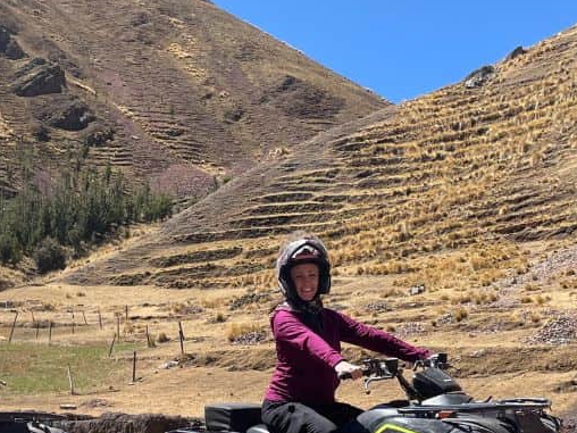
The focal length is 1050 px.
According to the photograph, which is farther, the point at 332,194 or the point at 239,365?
the point at 332,194

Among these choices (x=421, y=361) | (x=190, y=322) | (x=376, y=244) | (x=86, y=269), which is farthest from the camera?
(x=86, y=269)

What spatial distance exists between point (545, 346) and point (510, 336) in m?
3.61

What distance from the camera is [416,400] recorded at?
6.82m

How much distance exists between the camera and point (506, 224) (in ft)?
195

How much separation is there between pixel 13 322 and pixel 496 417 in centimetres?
5247

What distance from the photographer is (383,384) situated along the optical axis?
2513cm

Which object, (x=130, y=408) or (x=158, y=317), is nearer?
(x=130, y=408)

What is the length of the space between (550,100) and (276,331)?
7864 centimetres

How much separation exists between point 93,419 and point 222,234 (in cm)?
5812

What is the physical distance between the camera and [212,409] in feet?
25.3

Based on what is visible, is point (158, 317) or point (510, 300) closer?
point (510, 300)

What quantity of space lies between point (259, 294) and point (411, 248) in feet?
34.1

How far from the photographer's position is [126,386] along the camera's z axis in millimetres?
30808

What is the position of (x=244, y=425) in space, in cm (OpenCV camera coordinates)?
(-32, 153, 764)

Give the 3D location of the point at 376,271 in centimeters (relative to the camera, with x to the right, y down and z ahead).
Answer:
(462, 292, 5630)

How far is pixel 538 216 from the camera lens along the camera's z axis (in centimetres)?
5848

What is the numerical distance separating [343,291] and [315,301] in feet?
144

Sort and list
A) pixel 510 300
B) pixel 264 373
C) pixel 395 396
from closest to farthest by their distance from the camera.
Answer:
pixel 395 396 → pixel 264 373 → pixel 510 300

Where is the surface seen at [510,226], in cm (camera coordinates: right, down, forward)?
(1207, 63, 5889)

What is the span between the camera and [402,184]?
7767cm

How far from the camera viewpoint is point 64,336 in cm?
4859

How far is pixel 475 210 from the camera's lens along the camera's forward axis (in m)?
63.4
